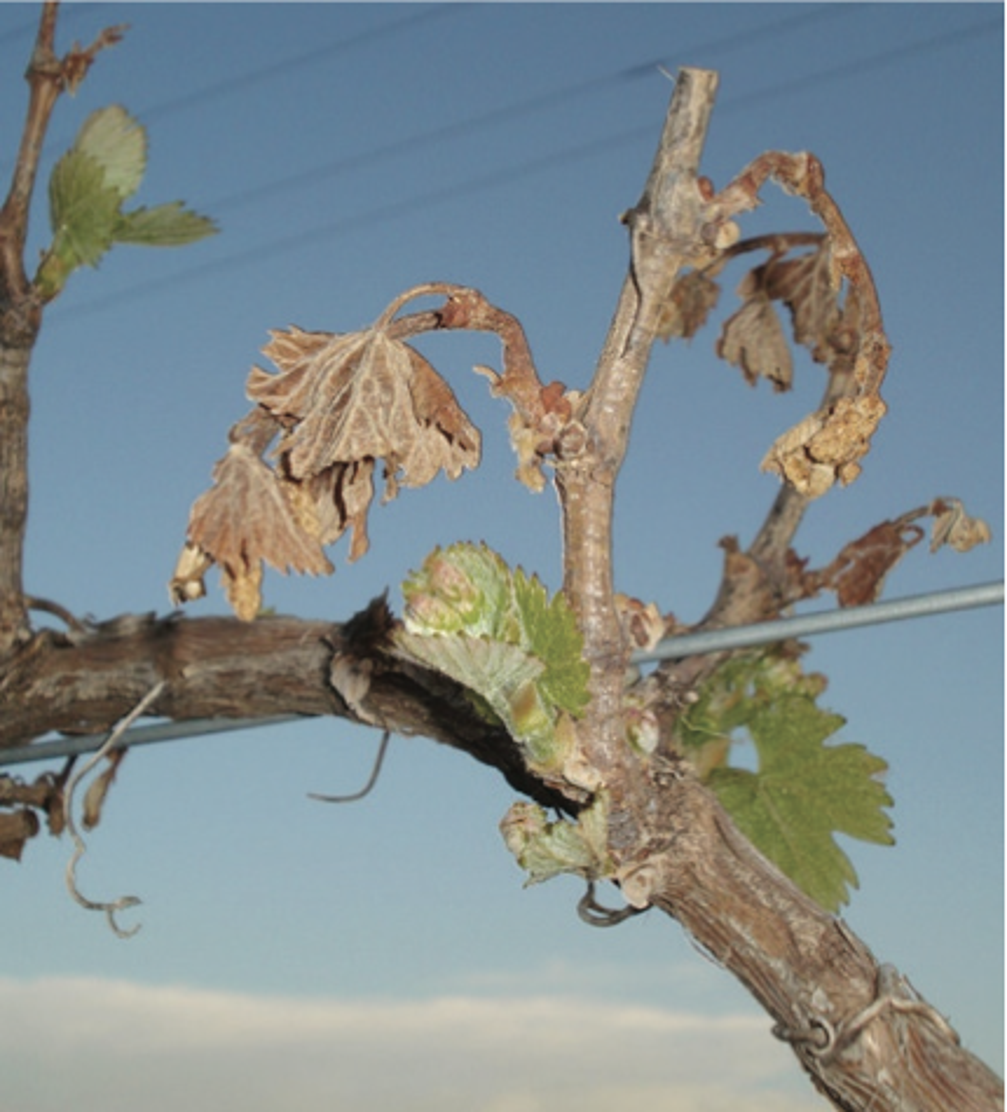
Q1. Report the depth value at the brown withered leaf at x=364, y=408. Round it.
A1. About 45 cm.

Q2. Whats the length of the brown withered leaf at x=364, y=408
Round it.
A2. About 4 cm.

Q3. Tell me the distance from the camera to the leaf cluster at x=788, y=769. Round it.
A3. About 59 cm.

